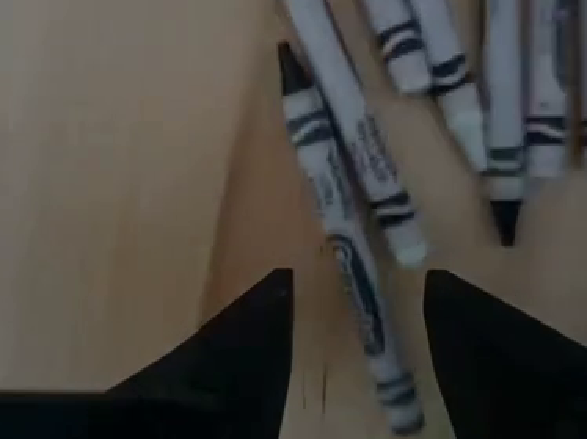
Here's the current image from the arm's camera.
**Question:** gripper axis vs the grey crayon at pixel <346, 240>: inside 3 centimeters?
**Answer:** yep

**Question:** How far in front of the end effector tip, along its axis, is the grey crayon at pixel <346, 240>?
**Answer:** approximately 7 millimeters

